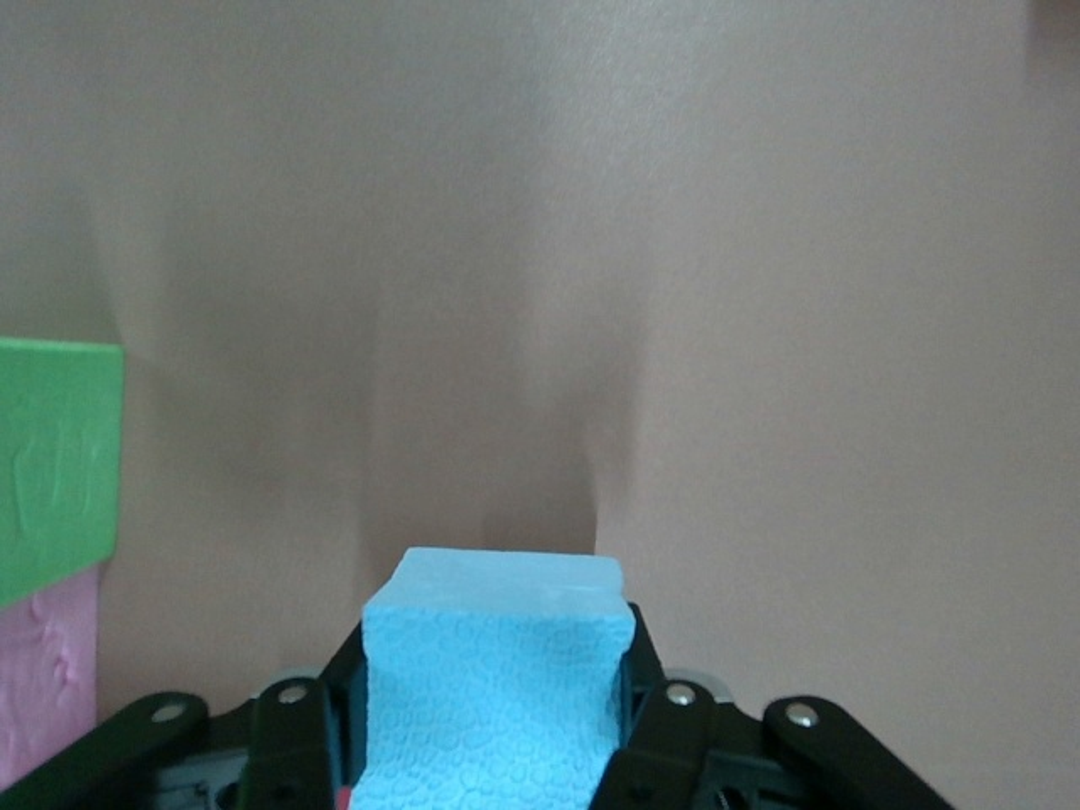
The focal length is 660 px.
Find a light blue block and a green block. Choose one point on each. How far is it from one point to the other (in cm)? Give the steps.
Light blue block: pixel (493, 648), depth ≈ 13.2 cm
Green block: pixel (61, 388), depth ≈ 16.3 cm
Gap across the image ≈ 12.4 cm
Depth gap = 16.3 − 13.2 = 3.1 cm
Straight-line distance = √(gap across the image² + depth gap²) = √(12.4² + 3.1²) = 12.8 cm
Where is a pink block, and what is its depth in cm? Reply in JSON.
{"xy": [51, 628], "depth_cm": 17.4}
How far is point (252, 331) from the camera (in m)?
0.192
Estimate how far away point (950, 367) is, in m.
0.211
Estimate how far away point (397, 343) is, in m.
0.195
